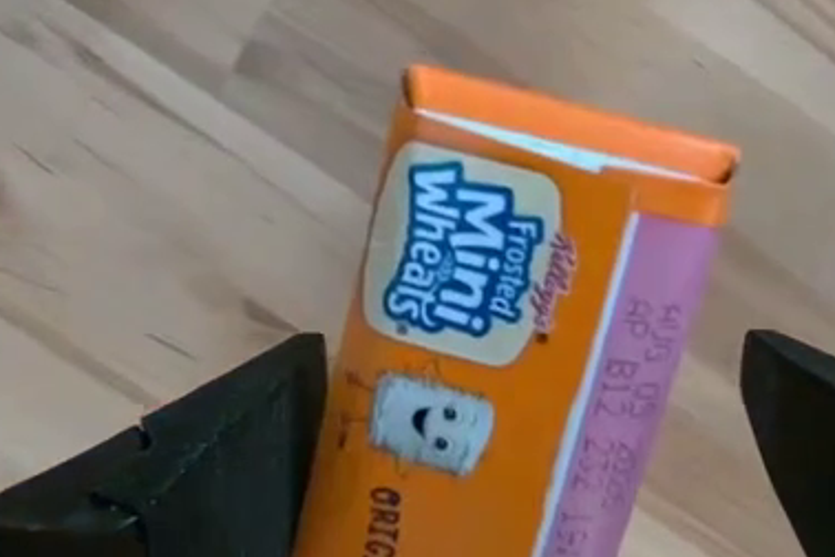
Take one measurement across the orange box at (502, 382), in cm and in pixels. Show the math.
Physical span: about 3.8 cm
Edge pixels: (343, 344), (657, 419)
Span in pixels = sqrt((657 - 343)^2 + (419 - 344)^2) = 323 px
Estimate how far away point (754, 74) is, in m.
0.196
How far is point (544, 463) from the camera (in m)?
0.082
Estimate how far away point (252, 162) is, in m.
0.208
